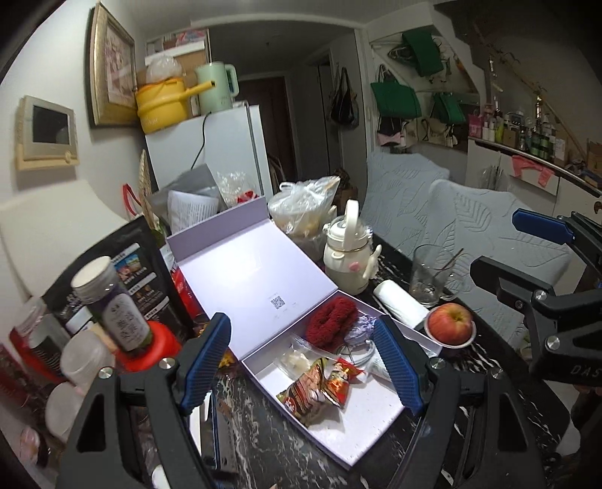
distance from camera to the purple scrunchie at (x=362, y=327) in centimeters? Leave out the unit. 35.3
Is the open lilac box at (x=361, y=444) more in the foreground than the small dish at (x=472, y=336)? yes
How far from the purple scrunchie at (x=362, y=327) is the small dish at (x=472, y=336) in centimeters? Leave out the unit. 19.2
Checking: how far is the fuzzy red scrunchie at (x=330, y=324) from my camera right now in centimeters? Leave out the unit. 33.3
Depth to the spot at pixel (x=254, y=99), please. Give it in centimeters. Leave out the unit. 301.4
